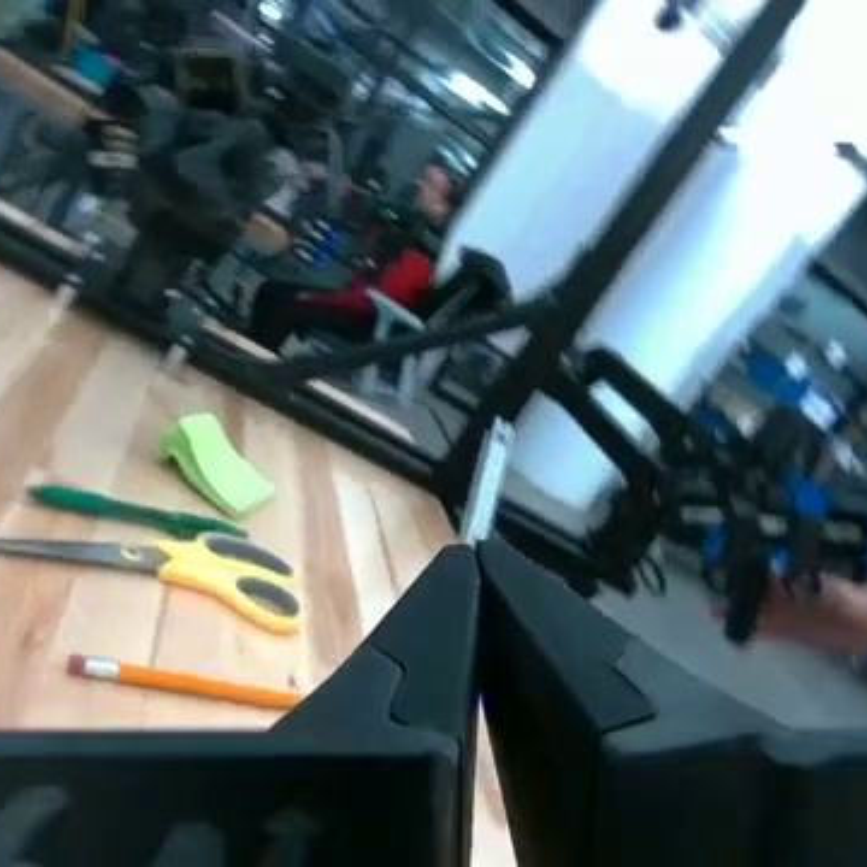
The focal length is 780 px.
L/R offset from the gripper to the orange pencil (cm; use signs: + is left): 14.5
the orange pencil forward separation from the gripper tips along the tool axis (cm): 18.6
lateral gap from the gripper to the scissors (cm; count left as positive): 12.0
the scissors z distance from camera (cm): 46.5
